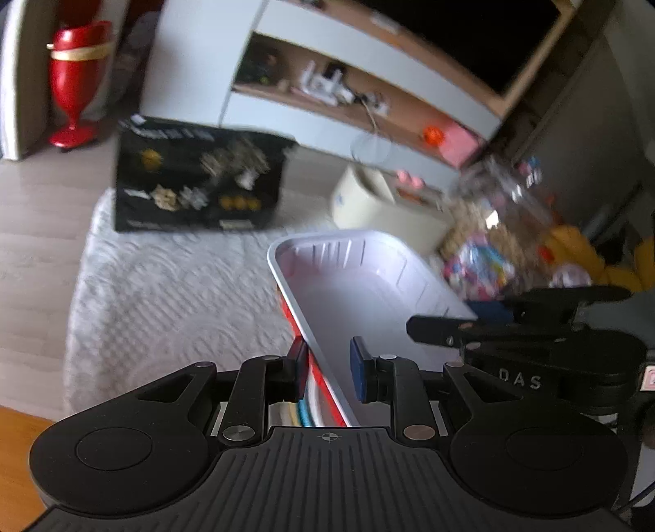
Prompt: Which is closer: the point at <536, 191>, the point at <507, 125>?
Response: the point at <536, 191>

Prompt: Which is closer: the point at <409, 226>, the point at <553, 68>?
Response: the point at <409, 226>

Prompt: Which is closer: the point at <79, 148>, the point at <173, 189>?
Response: the point at <173, 189>

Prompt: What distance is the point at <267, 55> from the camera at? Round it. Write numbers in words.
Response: one hundred thirty-one centimetres

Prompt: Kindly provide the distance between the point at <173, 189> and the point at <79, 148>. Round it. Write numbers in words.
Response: one hundred twelve centimetres

